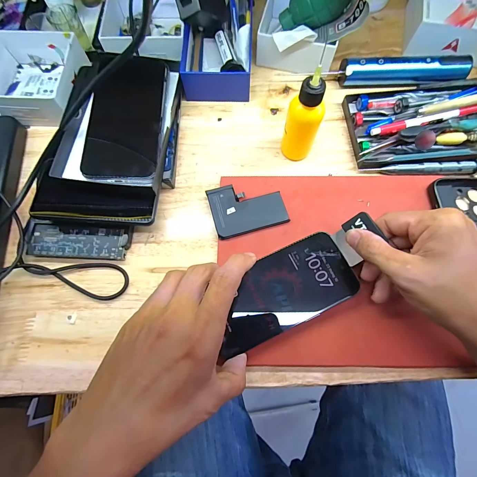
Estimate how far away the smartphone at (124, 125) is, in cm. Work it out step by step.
Edge pixels: (135, 56), (118, 179)
True span across the line of sight: about 13.5 cm
Span in pixels = sqrt((135 - 118)^2 + (179 - 56)^2) = 124 px
Focal length: about 280 px
Distance = focal length * true span / span in pixels = 280 * 13.5 / 124 = 30.5 cm
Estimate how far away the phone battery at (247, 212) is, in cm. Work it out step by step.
Edge pixels: (212, 216), (281, 197)
True span across the line of sight: about 7.7 cm
Span in pixels = sqrt((281 - 212)^2 + (216 - 197)^2) = 72 px
Distance = focal length * true span / span in pixels = 280 * 7.7 / 72 = 29.9 cm
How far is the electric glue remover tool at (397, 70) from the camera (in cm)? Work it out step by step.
Edge pixels: (340, 72), (472, 69)
True span across the line of sight: about 16.4 cm
Span in pixels = sqrt((472 - 340)^2 + (72 - 69)^2) = 132 px
Distance = focal length * true span / span in pixels = 280 * 16.4 / 132 = 34.8 cm
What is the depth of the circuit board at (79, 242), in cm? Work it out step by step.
Edge pixels: (26, 237), (130, 245)
True span across the line of sight: about 10.9 cm
Span in pixels = sqrt((130 - 26)^2 + (245 - 237)^2) = 104 px
Distance = focal length * true span / span in pixels = 280 * 10.9 / 104 = 29.3 cm
